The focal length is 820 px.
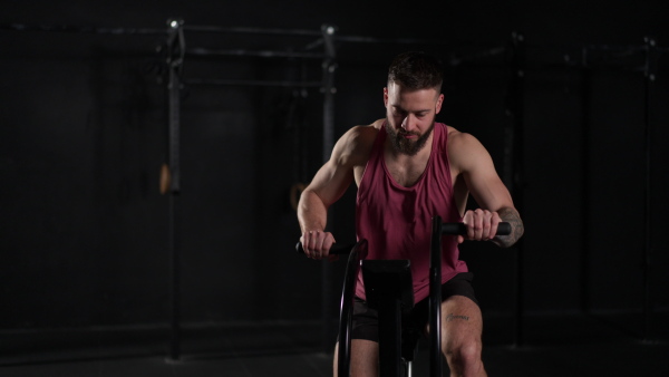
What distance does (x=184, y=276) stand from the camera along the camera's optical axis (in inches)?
225

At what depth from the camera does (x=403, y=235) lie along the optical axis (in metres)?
2.71

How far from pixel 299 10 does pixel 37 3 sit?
177cm

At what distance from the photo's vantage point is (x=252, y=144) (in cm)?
577

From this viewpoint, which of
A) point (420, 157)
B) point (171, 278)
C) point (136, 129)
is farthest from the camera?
point (136, 129)

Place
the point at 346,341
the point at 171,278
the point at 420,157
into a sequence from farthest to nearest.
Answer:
1. the point at 171,278
2. the point at 420,157
3. the point at 346,341

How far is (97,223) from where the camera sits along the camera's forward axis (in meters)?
5.54

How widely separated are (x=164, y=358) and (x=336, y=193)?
230 centimetres

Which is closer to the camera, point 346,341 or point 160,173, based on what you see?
point 346,341

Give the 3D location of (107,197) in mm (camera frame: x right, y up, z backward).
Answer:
(-1544, -64, -5547)

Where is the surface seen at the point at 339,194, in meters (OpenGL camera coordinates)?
(0.02, -0.02, -2.94)

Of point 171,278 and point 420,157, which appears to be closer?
point 420,157

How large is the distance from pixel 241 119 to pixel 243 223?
0.73 meters

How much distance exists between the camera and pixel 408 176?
2.76 metres

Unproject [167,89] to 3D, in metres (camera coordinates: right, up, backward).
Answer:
(-1.14, 0.68, -5.58)

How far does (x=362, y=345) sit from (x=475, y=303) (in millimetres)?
381

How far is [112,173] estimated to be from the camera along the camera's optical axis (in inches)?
218

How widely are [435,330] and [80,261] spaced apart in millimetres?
3974

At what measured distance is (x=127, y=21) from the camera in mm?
5555

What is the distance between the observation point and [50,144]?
5.46 meters

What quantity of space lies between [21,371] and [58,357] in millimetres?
330

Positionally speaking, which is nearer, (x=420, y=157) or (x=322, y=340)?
(x=420, y=157)

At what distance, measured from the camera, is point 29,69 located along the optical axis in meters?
5.42
